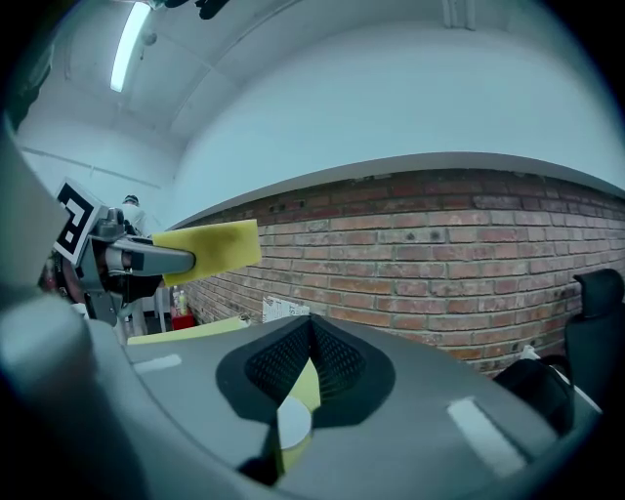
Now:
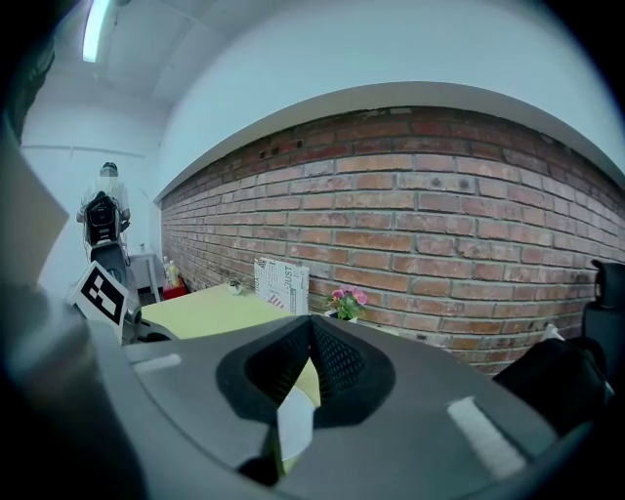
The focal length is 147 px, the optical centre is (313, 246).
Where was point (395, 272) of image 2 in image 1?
[379, 311]
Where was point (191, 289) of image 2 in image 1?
[199, 319]
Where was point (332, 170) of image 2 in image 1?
[327, 228]
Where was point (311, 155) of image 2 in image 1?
[310, 214]
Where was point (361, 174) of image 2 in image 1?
[350, 232]
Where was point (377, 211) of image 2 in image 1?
[363, 262]
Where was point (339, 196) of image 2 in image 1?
[333, 249]
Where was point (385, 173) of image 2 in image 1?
[369, 231]
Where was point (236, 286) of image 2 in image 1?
[246, 321]
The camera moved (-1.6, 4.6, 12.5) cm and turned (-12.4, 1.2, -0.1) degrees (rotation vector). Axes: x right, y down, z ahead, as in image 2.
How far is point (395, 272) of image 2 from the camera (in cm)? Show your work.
Same point in image 1: (379, 311)
Lens distortion: too large to triangulate
Depth by eye ≈ 39.5 cm
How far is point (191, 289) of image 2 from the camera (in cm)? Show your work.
Same point in image 1: (199, 319)
Lens distortion: too large to triangulate
Depth by eye ≈ 108.7 cm
